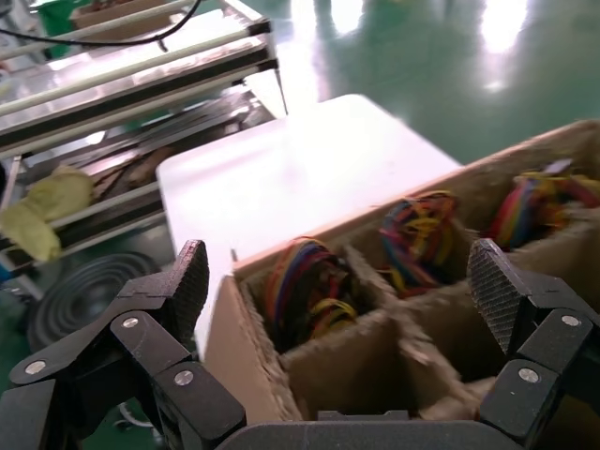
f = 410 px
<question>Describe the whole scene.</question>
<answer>A black two-fingered gripper is held over a divided cardboard box, with bundles of colorful wires in some of its compartments. Behind the box are a white tabletop and a metal rack with shelves, one holding a yellowish cloth-like item. The floor is shiny and green, with light reflecting off it.</answer>
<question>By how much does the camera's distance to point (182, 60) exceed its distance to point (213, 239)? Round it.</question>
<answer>51 centimetres.</answer>
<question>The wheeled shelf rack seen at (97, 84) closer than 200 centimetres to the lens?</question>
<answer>Yes.</answer>
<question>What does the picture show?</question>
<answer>It shows a robot gripper above a divided cardboard box with bundles of multicolored wires, next to a white table in a room with a green floor.</answer>
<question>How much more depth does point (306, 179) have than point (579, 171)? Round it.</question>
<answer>48 centimetres.</answer>
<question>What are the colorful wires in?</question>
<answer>The colorful wires are in the compartments of a cardboard box.</answer>
